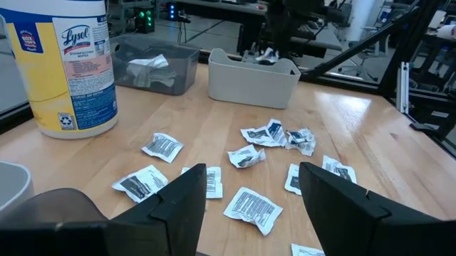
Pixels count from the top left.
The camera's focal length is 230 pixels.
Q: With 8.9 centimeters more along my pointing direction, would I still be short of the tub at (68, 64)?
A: yep
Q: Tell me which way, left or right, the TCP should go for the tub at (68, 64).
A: left
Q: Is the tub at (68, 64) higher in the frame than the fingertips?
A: yep
